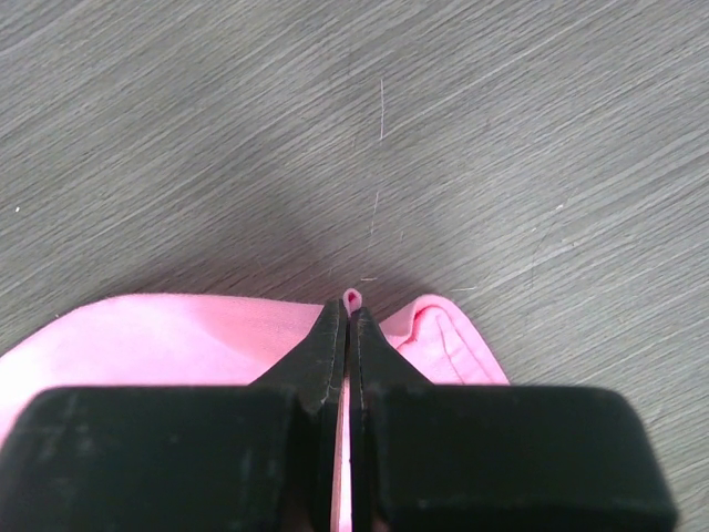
(1) Does the spot at (552, 239) or the spot at (351, 357) sit farther from the camera?
Solution: the spot at (552, 239)
(2) What's farther from the viewpoint: the spot at (540, 67) or the spot at (537, 431)?
Solution: the spot at (540, 67)
(3) How far is the spot at (552, 239) from the spot at (454, 187) in m?
Solution: about 0.054 meters
